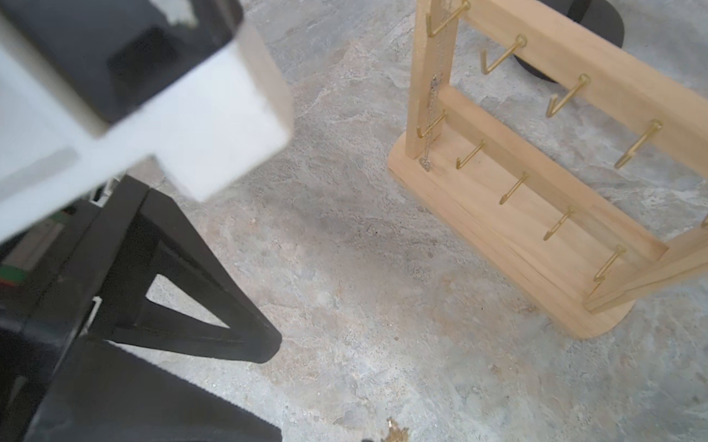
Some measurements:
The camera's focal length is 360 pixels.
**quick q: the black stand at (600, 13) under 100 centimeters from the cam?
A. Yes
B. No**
A

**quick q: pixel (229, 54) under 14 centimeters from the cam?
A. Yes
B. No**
A

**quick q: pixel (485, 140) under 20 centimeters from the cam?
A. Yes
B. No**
B

